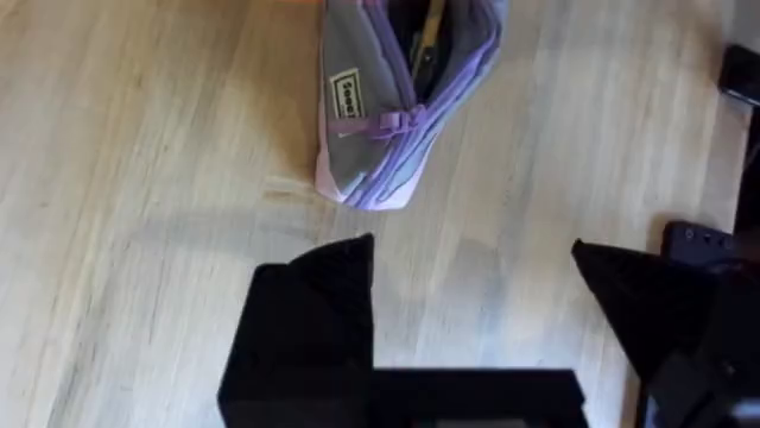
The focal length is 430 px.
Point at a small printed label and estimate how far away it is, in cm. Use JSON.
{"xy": [347, 87], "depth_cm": 27.1}
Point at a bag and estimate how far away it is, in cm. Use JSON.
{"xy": [384, 119], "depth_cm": 25.3}
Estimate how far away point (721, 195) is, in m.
0.390
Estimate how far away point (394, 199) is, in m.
0.319
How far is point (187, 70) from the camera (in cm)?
30.9
